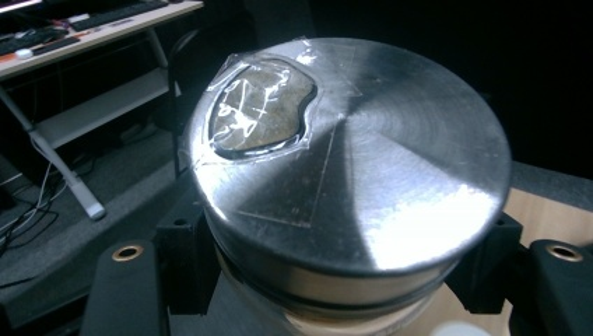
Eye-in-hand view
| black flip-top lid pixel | Black flip-top lid not found |
